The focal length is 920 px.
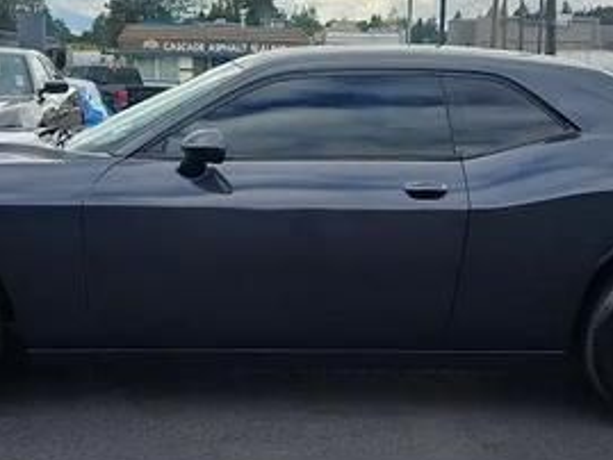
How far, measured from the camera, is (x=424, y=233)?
3.59 meters

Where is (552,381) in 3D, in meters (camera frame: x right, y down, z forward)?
(1.15, 0.71, 4.30)

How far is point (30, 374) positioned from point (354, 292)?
63.6 inches

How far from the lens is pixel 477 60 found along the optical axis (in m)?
3.88

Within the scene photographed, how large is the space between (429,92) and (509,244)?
71 cm

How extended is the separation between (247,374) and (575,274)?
5.11 ft

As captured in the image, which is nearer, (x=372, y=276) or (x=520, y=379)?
(x=372, y=276)

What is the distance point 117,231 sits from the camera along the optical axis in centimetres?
362

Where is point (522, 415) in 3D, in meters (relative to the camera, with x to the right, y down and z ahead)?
(0.91, 0.78, 3.87)

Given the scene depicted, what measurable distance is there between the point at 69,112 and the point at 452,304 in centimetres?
577

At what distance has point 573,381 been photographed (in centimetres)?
430

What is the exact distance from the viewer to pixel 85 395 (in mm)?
4023

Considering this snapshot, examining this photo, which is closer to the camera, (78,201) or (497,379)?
(78,201)

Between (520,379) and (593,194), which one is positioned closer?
(593,194)

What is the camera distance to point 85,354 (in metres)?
3.77

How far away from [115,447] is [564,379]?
210 cm

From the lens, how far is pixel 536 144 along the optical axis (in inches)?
147

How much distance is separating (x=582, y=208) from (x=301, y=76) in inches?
49.5

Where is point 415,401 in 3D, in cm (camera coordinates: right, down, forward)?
(47, 74, 399)

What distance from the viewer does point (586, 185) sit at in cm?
363

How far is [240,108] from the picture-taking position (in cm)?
377
